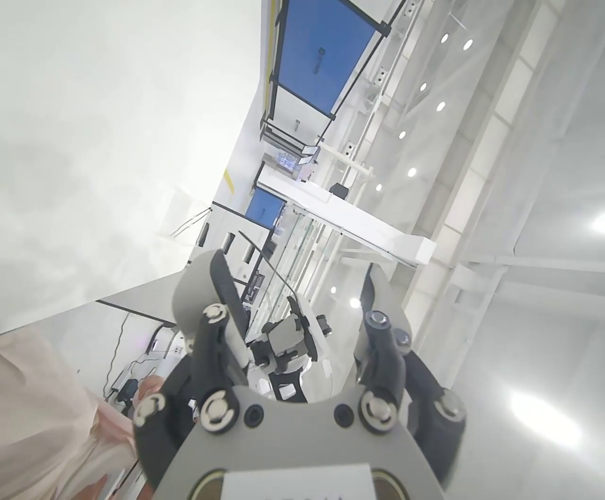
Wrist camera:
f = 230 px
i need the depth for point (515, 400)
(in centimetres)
Around 245.8 cm.
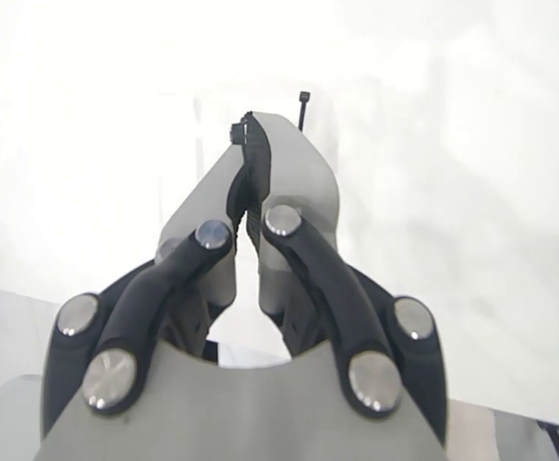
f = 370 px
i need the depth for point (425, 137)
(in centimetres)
Around 18.6 cm.
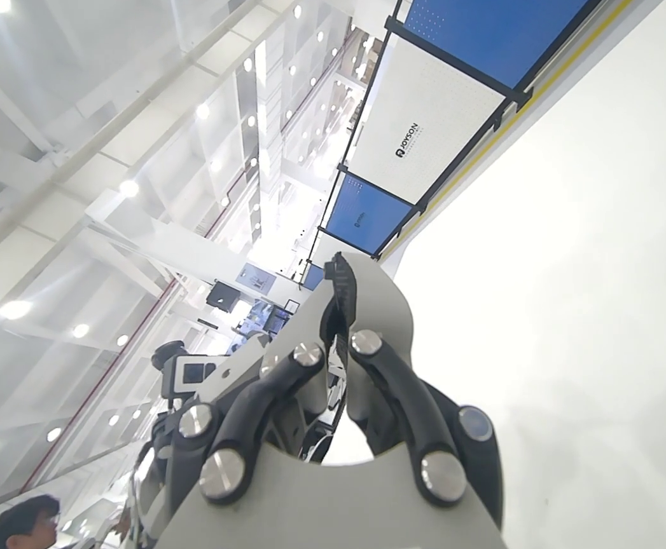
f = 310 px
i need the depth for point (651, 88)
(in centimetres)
Around 22.6 cm.
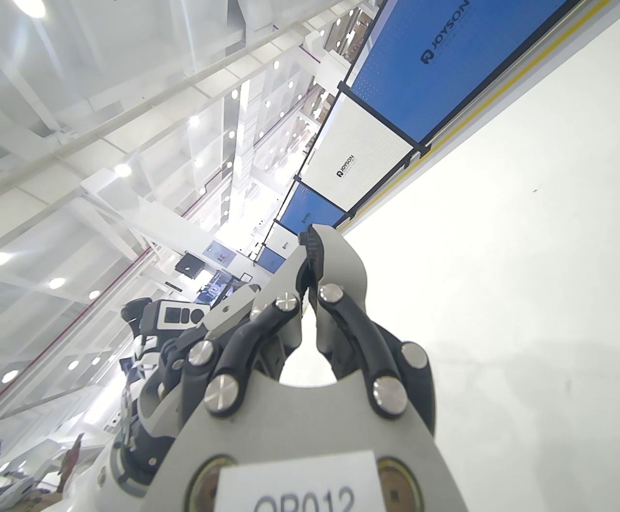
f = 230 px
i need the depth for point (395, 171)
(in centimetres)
Around 251.2 cm.
